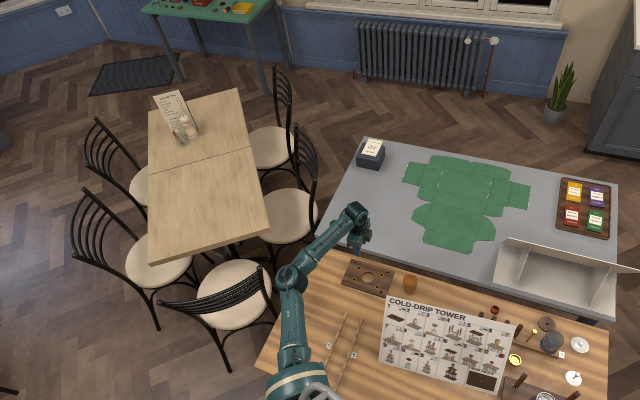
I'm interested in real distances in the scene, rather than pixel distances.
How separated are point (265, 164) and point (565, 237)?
5.611ft

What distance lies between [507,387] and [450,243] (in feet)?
1.91

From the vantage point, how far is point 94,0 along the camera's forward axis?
4640 mm

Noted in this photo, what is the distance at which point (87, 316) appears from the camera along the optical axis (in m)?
2.69

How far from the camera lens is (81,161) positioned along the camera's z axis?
3677mm

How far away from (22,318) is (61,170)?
4.584ft

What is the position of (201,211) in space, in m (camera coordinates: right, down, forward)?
(-0.605, 0.059, 2.128)

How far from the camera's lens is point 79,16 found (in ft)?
15.57

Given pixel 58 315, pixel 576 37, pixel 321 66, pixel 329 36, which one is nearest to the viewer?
pixel 58 315

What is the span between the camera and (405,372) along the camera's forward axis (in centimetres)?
154.2

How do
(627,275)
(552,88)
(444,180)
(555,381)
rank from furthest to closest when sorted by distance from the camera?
1. (552,88)
2. (627,275)
3. (444,180)
4. (555,381)

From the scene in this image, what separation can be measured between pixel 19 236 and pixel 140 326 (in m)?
1.44

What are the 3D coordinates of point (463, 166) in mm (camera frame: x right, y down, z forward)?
(702, -164, 2039)

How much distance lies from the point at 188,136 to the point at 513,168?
70.42 inches

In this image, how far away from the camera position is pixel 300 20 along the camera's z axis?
3758 mm

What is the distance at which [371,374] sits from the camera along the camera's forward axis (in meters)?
1.55

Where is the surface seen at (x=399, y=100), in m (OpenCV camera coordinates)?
(0.690, -0.864, 3.618)

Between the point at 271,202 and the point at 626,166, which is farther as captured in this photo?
the point at 626,166

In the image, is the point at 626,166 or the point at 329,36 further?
the point at 329,36

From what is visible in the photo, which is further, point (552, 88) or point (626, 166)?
point (552, 88)

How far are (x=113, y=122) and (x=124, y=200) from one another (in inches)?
42.72

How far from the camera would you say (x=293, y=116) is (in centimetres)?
367.4

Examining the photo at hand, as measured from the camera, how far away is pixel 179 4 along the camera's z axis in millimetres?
3599
